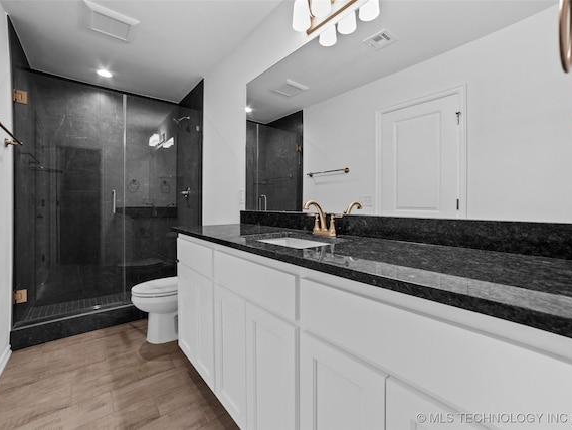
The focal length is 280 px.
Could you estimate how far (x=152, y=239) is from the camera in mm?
3039

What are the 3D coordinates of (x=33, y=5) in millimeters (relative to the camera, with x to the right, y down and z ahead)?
(-1617, -1340, 1763)

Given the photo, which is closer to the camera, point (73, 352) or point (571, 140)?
point (571, 140)

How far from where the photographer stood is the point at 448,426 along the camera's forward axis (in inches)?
20.3

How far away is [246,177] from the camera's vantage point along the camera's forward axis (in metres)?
2.21

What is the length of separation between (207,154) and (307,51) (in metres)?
1.41

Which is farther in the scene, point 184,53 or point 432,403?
point 184,53

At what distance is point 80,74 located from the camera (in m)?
2.61

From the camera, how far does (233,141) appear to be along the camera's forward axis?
7.59 feet

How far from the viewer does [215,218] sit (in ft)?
8.40

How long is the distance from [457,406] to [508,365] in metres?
0.13

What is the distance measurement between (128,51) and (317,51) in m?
1.68

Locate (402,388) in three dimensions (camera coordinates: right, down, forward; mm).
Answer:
(240, 356, 587)

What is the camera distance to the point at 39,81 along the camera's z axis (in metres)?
2.43

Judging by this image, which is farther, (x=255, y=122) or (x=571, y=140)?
(x=255, y=122)

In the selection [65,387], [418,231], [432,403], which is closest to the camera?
[432,403]

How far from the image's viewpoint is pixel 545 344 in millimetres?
424

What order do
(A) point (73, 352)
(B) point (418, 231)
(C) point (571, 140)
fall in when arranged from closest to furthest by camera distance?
(C) point (571, 140) < (B) point (418, 231) < (A) point (73, 352)

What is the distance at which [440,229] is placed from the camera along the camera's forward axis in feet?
3.48

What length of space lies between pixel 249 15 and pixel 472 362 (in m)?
2.25

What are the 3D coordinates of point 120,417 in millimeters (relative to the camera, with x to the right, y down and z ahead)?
(-806, 981, 1348)

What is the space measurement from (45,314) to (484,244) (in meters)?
3.07

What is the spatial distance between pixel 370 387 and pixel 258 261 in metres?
0.54
